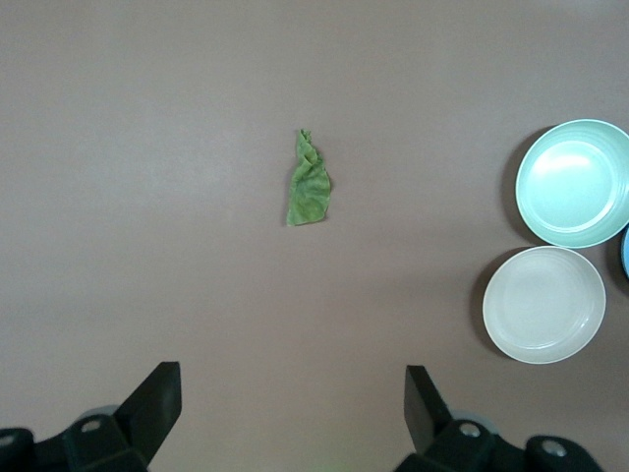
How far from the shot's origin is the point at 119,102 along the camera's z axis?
599mm

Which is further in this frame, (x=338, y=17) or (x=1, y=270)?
(x=1, y=270)

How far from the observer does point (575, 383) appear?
654 mm

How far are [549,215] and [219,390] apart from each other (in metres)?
0.625

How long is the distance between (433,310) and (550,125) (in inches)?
13.70

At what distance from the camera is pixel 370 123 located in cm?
59.9

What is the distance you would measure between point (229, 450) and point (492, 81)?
0.766 metres

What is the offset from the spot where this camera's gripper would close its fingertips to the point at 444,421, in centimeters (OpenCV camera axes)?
(4.8, -0.8, -5.1)

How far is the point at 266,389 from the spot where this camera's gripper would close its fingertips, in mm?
543

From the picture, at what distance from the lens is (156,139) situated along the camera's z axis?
607 mm

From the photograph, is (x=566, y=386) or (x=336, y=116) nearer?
(x=336, y=116)

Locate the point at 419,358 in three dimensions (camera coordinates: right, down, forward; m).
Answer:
(0.174, 0.203, 0.651)

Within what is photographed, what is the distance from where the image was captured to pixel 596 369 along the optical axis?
25.60 inches

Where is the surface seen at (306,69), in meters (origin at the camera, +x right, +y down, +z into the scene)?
(-0.018, -0.265, 0.589)

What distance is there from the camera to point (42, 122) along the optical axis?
0.605 m

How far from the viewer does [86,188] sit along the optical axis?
2.030ft

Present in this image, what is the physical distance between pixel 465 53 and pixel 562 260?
0.362 metres

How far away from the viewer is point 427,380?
135mm

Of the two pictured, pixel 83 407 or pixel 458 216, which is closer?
pixel 458 216

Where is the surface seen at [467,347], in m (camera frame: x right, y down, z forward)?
(0.256, 0.183, 0.648)

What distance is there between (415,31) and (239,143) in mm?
321

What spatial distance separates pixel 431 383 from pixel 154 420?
9.6 centimetres

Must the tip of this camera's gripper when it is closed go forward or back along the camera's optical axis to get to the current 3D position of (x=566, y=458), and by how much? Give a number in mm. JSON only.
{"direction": "back", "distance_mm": 73}

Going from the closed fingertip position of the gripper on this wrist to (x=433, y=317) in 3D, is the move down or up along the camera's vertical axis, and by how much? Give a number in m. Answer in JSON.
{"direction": "down", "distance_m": 0.067}

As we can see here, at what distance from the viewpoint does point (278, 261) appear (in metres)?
0.632
